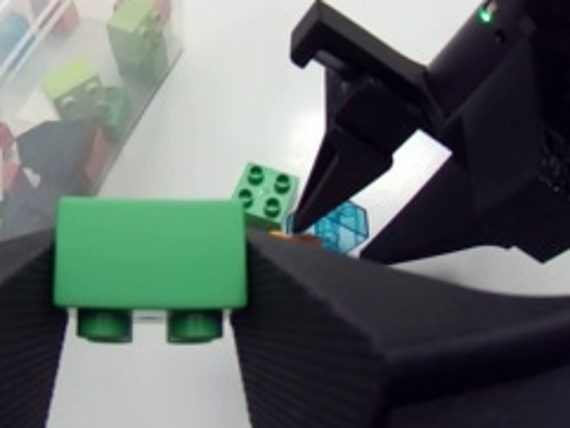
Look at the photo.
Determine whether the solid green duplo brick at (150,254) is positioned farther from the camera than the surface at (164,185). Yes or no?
no
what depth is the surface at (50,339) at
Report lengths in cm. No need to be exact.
That's 8 cm.
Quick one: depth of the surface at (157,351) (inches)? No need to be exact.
Estimated at 11 in.
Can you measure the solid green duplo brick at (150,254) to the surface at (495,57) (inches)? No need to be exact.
That's roughly 6 in.
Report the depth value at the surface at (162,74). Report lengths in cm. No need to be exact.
I'd estimate 35 cm.
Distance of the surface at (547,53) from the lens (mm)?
Around 167 mm.
